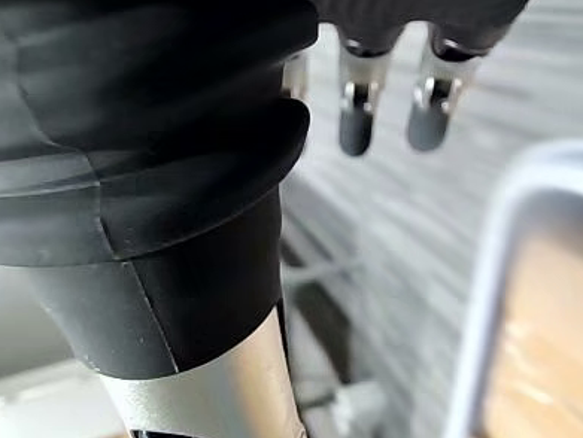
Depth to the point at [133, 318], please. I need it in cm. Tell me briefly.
From where the picture was taken, the point at [133, 318] is about 6.6 centimetres away.
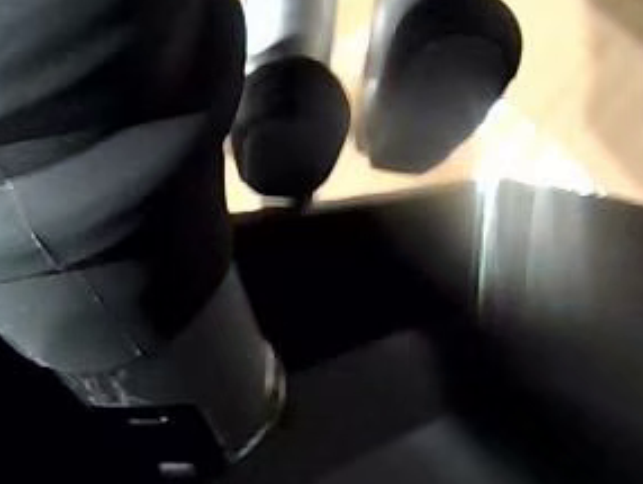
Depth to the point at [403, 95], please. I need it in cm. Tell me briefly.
From where the picture was taken, the point at [403, 95] is about 12.6 centimetres away.
